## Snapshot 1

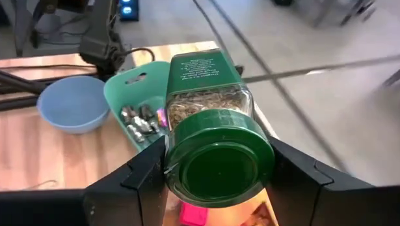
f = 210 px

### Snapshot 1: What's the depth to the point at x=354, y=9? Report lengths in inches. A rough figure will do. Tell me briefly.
The depth of the point at x=354, y=9 is 115 inches.

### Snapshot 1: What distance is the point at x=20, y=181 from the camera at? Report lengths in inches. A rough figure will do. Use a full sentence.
The estimated depth of the point at x=20, y=181 from the camera is 17 inches.

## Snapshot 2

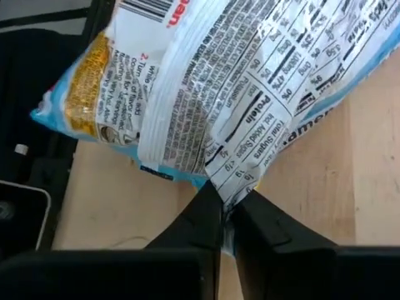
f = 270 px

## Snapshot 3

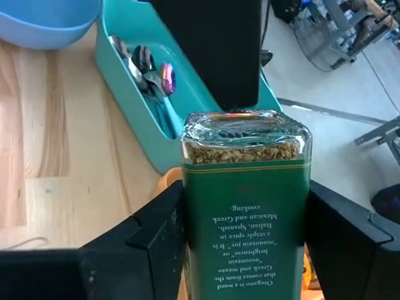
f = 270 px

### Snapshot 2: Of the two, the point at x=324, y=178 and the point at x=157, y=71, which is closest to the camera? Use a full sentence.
In the comparison between the point at x=324, y=178 and the point at x=157, y=71, the closer to the camera is the point at x=157, y=71.

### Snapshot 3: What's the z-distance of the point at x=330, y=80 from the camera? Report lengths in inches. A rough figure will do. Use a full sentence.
From where the picture was taken, the point at x=330, y=80 is about 125 inches away.

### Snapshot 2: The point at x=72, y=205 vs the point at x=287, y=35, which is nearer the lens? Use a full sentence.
Of the point at x=72, y=205 and the point at x=287, y=35, nearest the camera position is the point at x=287, y=35.

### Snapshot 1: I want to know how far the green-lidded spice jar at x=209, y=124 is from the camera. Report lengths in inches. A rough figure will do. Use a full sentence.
Measured from the camera, the green-lidded spice jar at x=209, y=124 is 3 inches away.

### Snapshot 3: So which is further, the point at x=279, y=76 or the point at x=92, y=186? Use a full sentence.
Of the pair the point at x=279, y=76 and the point at x=92, y=186, the one farther out is the point at x=279, y=76.

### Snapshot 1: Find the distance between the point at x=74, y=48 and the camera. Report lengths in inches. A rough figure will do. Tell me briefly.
The depth at the point at x=74, y=48 is 70 inches.

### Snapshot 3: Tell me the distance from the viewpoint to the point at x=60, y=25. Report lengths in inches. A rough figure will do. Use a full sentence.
The range from the camera to the point at x=60, y=25 is 15 inches.

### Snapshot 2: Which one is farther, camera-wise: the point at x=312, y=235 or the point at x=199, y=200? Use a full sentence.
Between the point at x=312, y=235 and the point at x=199, y=200, the more distant from the lens is the point at x=199, y=200.

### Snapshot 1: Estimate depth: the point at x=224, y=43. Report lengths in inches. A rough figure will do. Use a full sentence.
Seen from the camera, the point at x=224, y=43 lies at a depth of 91 inches.

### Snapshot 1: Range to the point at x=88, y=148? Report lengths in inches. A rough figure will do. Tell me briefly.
The depth at the point at x=88, y=148 is 19 inches.

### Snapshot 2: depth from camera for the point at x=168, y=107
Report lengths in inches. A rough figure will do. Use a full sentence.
From the lens, the point at x=168, y=107 is about 4 inches away.

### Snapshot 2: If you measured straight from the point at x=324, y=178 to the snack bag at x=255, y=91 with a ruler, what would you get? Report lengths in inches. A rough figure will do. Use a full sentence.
Going straight from the point at x=324, y=178 to the snack bag at x=255, y=91 covers 2 inches.

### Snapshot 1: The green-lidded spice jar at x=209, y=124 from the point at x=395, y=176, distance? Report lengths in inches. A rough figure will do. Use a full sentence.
The estimated distance from the point at x=395, y=176 to the green-lidded spice jar at x=209, y=124 is 89 inches.

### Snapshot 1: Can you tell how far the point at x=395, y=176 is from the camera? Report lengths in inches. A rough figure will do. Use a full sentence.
The picture puts the point at x=395, y=176 at a depth of 66 inches.

